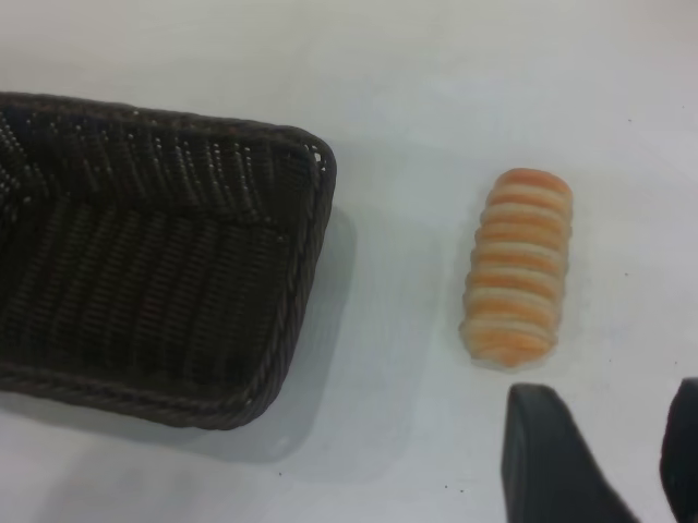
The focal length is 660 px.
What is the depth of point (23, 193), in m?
0.53
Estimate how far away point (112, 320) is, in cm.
47.8
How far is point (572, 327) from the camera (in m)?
0.46
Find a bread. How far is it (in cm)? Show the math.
Location: (520, 267)
Opposite edges: (504, 368), (531, 169)
Size in the image = √((531 - 504)² + (368 - 169)²) = 201 px
Actual size ≈ 14.4 cm
Distance from the camera = focal length × actual size / size in the image = 660 × 14.4 / 201 = 47.3 cm
